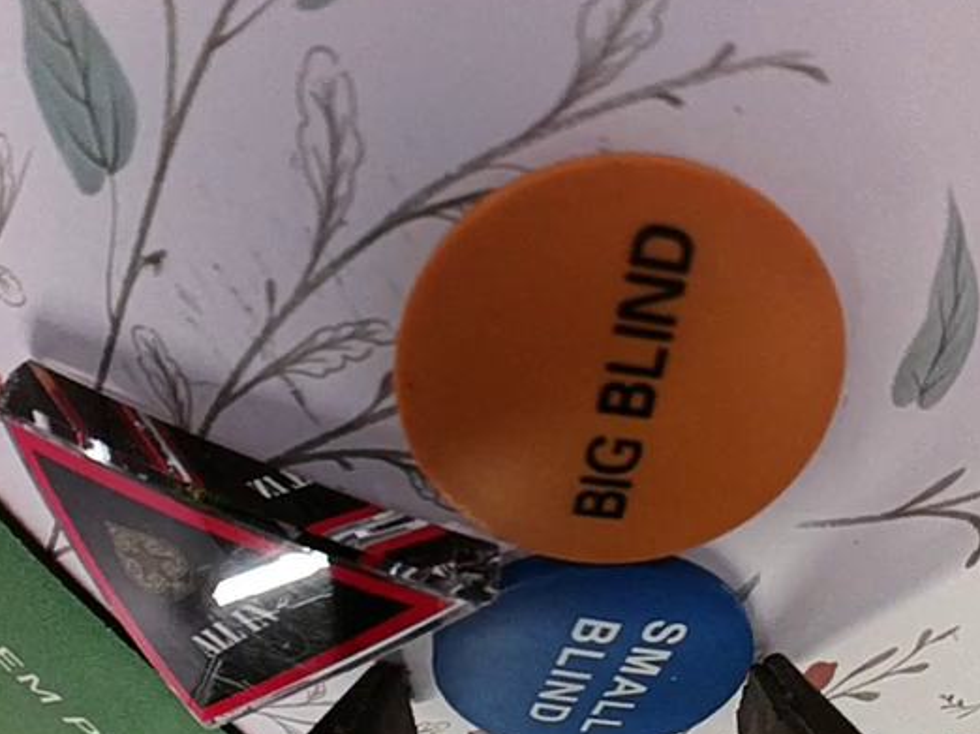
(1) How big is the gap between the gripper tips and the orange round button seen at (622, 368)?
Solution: 6.0 centimeters.
